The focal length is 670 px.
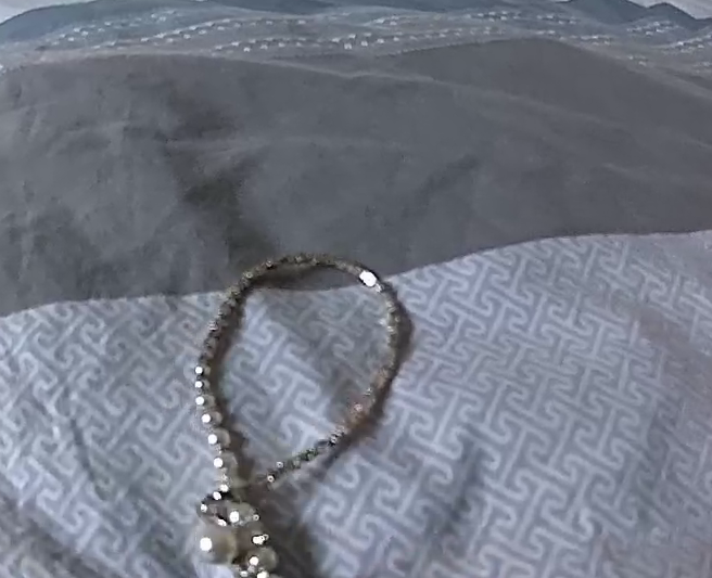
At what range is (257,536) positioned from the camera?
0.117 m

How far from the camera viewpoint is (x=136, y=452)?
12.7cm

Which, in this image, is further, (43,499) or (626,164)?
(626,164)

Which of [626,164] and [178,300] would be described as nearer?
[178,300]

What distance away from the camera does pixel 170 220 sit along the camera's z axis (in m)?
0.183

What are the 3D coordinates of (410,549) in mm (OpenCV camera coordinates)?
(11, 48, 118)

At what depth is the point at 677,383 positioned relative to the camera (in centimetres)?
15.5

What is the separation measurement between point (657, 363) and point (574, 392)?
0.028m

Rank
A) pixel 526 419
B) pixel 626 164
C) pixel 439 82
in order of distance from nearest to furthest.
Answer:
pixel 526 419
pixel 626 164
pixel 439 82

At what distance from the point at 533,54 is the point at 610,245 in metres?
0.157

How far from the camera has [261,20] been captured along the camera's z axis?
314mm

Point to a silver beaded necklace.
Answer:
[239, 461]

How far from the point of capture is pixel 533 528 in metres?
0.123

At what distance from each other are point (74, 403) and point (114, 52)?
0.652 feet

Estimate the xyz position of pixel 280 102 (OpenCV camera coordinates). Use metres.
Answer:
(-0.026, -0.071, 0.244)

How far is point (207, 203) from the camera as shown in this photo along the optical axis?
191 mm

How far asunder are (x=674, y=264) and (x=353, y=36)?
188mm

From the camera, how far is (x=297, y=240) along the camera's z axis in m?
0.182
